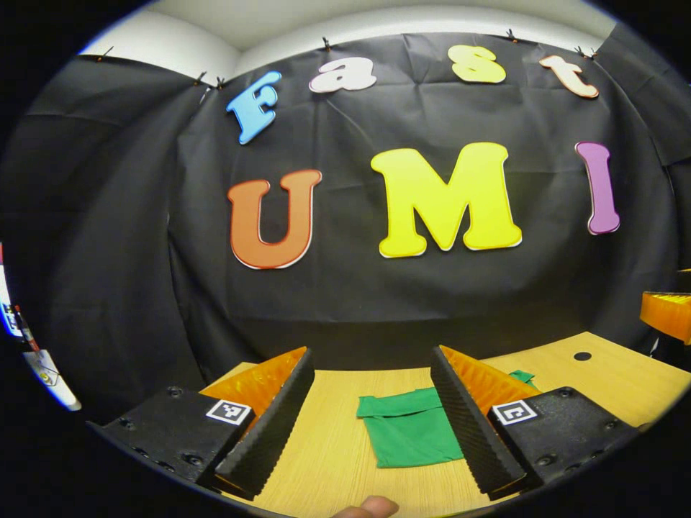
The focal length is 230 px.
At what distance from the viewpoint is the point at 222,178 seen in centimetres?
68.6

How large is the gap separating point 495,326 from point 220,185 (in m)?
1.014

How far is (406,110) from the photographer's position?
1.755ft

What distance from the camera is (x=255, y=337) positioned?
0.626m

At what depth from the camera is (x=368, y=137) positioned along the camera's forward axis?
1.880 feet

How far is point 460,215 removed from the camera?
526 mm

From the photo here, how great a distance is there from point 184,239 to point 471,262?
908 mm

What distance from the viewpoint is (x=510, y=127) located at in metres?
0.481

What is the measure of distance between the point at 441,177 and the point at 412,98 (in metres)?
0.330

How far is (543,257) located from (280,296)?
2.477 ft

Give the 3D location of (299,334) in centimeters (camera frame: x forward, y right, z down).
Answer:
(60.5, -13.3, 23.5)

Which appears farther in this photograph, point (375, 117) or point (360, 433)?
point (375, 117)

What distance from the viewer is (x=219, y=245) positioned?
66.9 centimetres

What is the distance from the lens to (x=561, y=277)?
44.1 cm

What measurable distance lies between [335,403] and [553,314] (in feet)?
2.246

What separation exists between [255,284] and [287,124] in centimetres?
60.5

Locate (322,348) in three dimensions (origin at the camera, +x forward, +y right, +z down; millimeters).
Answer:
(598, -72, 281)

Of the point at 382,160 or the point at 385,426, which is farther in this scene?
the point at 382,160

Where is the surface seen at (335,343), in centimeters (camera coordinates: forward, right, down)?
(59.1, -3.5, 26.0)

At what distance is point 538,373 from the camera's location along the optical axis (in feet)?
1.245
